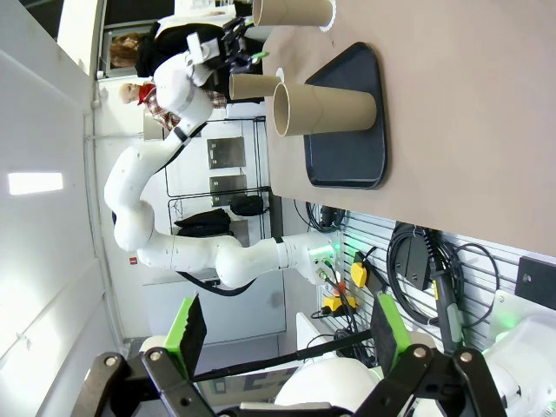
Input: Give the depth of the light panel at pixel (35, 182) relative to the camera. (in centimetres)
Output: 222 cm
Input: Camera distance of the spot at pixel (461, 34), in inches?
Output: 11 in
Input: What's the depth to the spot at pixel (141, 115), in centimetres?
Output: 406 cm
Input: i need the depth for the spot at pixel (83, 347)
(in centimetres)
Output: 279 cm
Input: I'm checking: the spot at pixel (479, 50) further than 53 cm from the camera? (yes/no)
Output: No
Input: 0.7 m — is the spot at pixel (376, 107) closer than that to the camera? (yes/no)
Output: Yes
